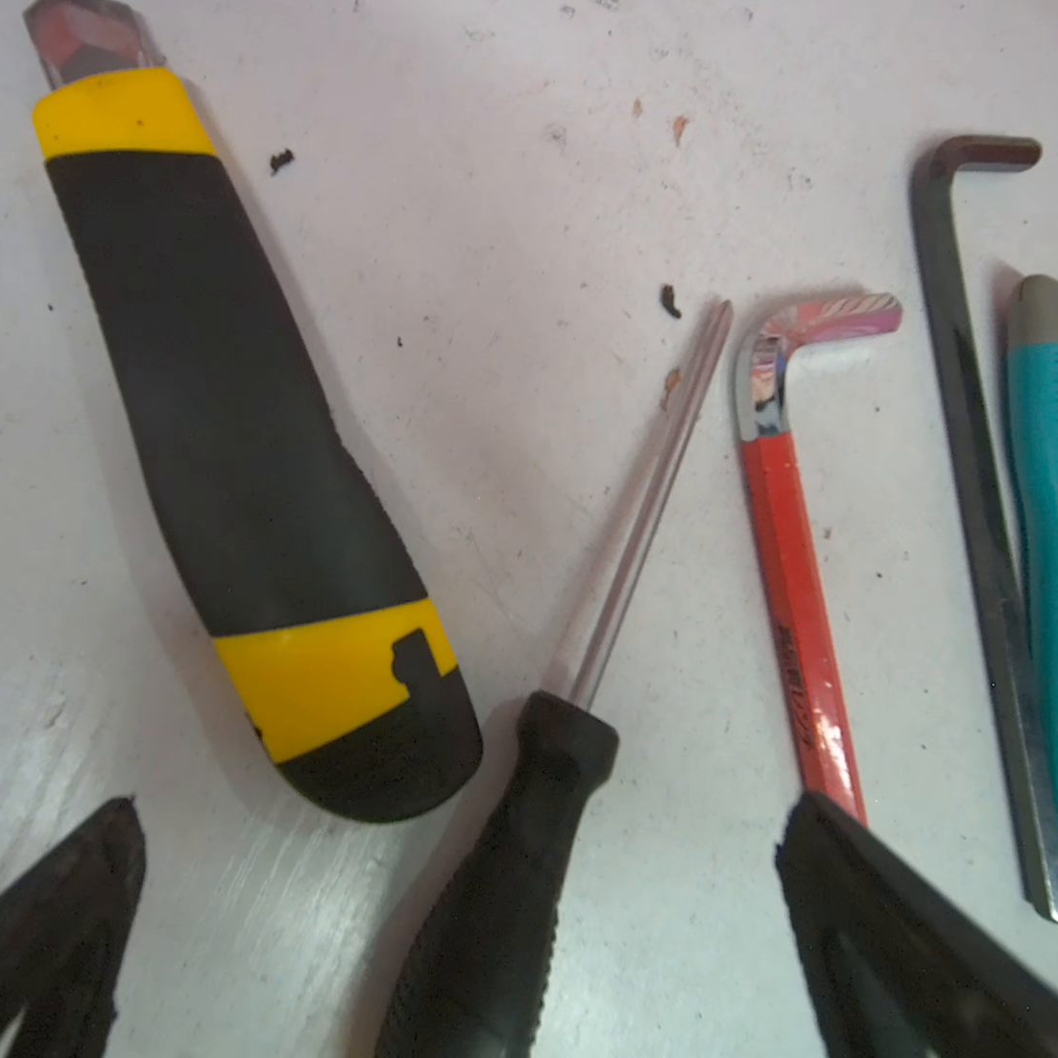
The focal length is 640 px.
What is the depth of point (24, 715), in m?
0.118
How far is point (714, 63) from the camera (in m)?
0.171
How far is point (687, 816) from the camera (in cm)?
15.0
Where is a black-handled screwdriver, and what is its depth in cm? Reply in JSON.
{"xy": [479, 959], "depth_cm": 11.4}
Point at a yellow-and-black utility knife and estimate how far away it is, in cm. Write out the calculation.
Position in the image: (312, 604)
Edges: (29, 9), (413, 814)
Apparent size = sqrt((413 - 29)^2 + (814 - 9)^2) = 892 px
Real size: about 16.1 cm
Distance = focal length * real size / apparent size = 640 * 16.1 / 892 = 11.6 cm
